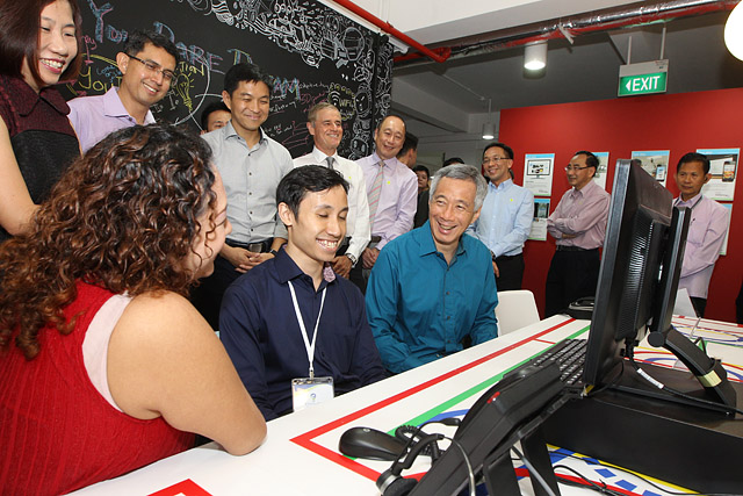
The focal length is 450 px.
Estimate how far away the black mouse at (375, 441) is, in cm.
84.9
